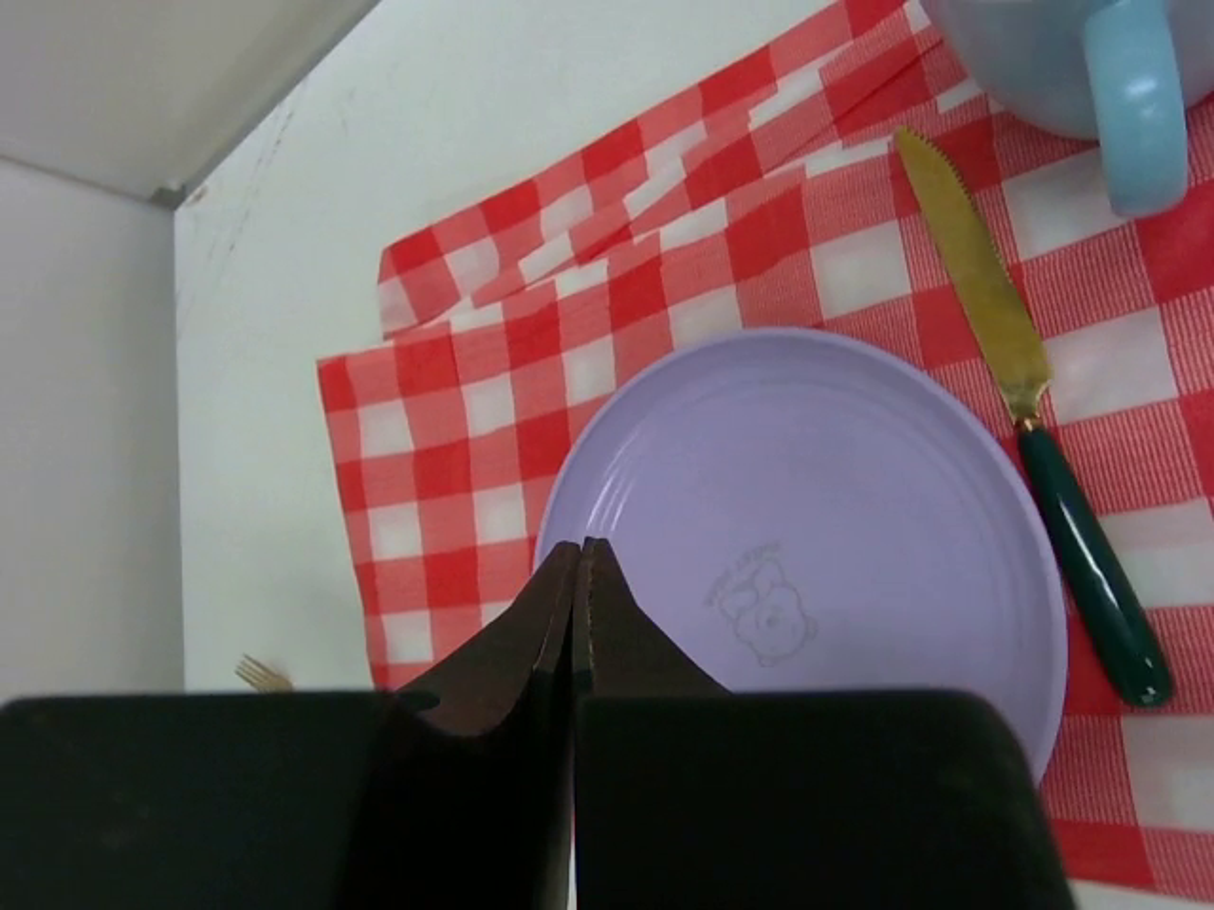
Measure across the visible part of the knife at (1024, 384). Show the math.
True size ≈ 18.4 cm
Endpoints: (929, 142), (1150, 706)
Size in the image = √((1150 − 929)² + (706 − 142)²) = 606 px
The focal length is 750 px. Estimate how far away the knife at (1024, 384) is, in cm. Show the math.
Distance = focal length × true size ÷ size in the image = 750 × 18.4 ÷ 606 = 22.8 cm
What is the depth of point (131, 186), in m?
0.716
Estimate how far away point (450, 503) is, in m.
0.382
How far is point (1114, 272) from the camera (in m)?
0.214
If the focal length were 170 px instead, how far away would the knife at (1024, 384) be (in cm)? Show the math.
Distance = focal length × true size ÷ size in the image = 170 × 18.4 ÷ 606 = 5.2 cm
